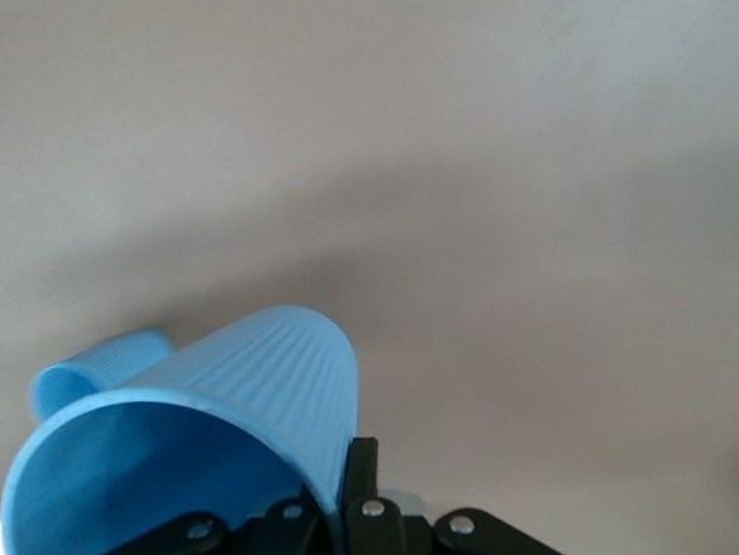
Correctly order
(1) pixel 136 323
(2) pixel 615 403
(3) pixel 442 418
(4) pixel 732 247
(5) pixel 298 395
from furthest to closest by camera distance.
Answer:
(1) pixel 136 323
(3) pixel 442 418
(2) pixel 615 403
(4) pixel 732 247
(5) pixel 298 395

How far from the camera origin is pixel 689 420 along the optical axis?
0.457 metres

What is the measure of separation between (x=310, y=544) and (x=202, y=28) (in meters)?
0.444

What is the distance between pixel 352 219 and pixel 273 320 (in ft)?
0.945

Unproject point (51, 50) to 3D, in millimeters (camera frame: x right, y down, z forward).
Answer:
(-281, -201, 472)

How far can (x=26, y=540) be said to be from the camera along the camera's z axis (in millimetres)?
135

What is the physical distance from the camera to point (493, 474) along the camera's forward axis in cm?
51.4

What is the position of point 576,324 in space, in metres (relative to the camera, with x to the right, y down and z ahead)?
(0.177, 0.040, 0.453)

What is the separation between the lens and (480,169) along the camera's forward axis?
432 millimetres

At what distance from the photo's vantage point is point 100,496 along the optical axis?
154 millimetres

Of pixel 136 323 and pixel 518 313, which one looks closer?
pixel 518 313

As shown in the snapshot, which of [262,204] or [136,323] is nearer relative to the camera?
[262,204]

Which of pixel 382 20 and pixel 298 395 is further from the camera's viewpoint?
pixel 382 20

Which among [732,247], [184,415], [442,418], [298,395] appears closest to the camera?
[298,395]

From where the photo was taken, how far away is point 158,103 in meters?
0.470

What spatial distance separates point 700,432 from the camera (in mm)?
459

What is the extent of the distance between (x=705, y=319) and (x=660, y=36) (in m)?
0.224

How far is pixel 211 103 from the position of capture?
0.461 meters

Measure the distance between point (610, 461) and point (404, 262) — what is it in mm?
263

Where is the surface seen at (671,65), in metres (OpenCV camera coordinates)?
(0.221, -0.155, 0.381)

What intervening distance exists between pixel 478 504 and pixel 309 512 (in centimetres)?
46.0

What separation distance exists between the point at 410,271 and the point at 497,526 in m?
0.365

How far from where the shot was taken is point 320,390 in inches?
5.97
